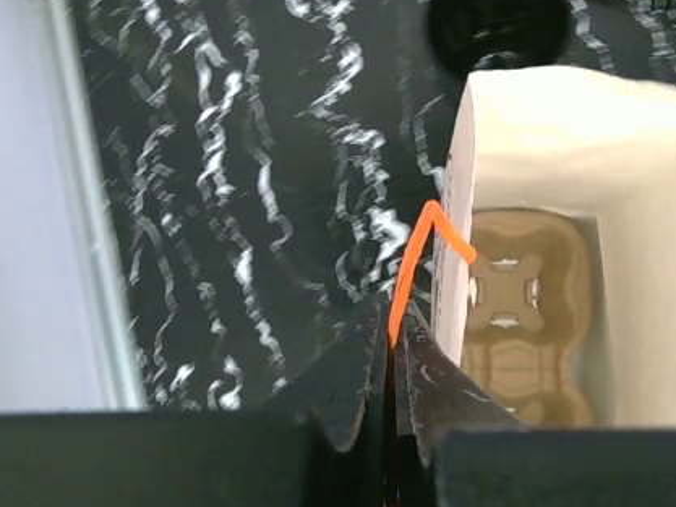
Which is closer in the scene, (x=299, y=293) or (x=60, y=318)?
(x=299, y=293)

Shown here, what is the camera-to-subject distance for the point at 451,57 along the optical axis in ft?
1.345

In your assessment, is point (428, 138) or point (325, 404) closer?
point (325, 404)

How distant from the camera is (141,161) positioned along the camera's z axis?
0.576 m

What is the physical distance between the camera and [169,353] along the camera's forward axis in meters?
0.545

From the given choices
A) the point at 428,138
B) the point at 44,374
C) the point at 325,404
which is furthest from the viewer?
the point at 44,374

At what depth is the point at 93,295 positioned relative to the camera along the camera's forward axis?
0.576 meters

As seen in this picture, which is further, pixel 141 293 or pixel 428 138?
pixel 141 293

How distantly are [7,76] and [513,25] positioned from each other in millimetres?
463

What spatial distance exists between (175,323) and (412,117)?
0.261 metres

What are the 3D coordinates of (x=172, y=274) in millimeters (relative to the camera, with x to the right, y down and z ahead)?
(-138, 17, 554)

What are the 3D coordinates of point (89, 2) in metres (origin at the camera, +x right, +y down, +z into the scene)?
(-0.234, -0.239, 0.614)

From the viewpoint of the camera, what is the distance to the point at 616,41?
47.0 centimetres

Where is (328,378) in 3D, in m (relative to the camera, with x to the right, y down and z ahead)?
(-0.001, 0.018, 0.094)

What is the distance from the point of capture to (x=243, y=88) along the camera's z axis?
0.557 meters

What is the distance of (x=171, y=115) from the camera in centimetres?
57.4

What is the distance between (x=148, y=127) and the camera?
0.579 metres

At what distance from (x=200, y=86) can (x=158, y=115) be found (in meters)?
0.046

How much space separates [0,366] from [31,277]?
0.087 meters

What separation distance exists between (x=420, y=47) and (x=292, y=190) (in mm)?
160

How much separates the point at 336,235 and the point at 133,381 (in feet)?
0.692

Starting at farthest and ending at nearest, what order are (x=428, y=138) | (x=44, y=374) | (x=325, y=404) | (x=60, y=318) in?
(x=60, y=318) → (x=44, y=374) → (x=428, y=138) → (x=325, y=404)

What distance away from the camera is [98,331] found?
0.570 meters
